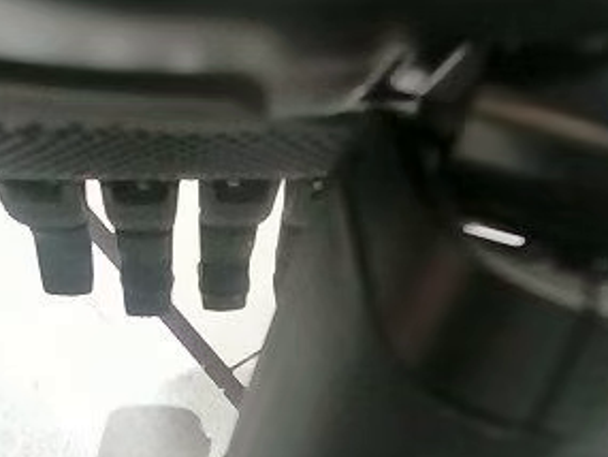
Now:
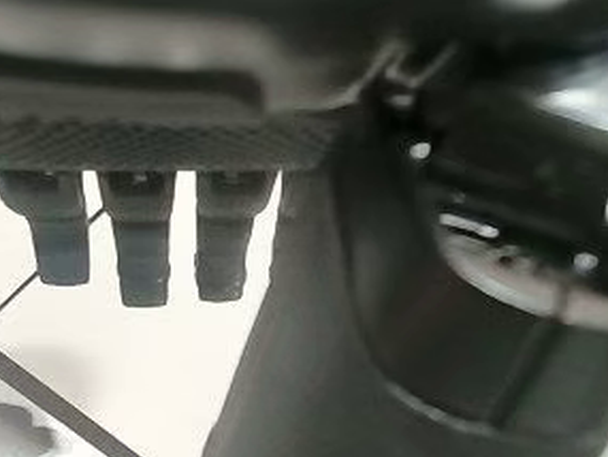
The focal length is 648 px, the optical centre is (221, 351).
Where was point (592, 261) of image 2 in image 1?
on the gripper
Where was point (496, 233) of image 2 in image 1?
on the gripper
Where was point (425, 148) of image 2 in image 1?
on the gripper
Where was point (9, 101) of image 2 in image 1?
on the gripper
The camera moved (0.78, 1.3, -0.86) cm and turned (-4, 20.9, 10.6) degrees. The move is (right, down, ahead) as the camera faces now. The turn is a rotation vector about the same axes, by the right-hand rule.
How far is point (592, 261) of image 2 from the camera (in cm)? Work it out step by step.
Same point in image 1: it moves with the camera, so can't triangulate
Depth ≈ 5.1 cm
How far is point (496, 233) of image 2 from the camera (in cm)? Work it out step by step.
Same point in image 1: it moves with the camera, so can't triangulate
Depth ≈ 5.2 cm
